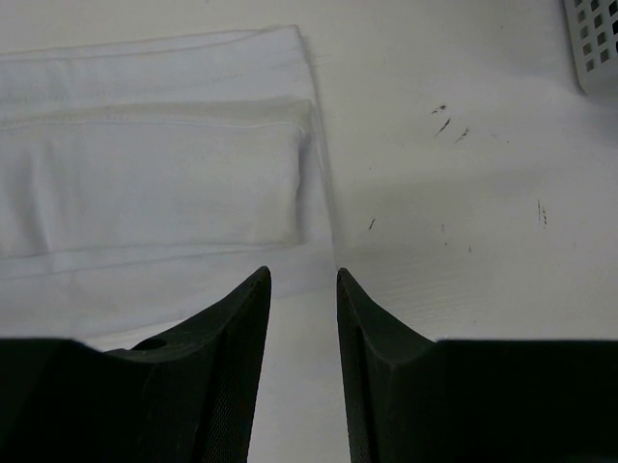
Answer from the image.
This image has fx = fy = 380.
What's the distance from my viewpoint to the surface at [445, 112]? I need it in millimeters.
244
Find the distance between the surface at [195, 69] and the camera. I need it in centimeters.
22.1
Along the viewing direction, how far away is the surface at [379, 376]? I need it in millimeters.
55
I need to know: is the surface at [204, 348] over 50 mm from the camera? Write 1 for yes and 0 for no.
1
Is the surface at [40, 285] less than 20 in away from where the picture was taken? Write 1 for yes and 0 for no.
1
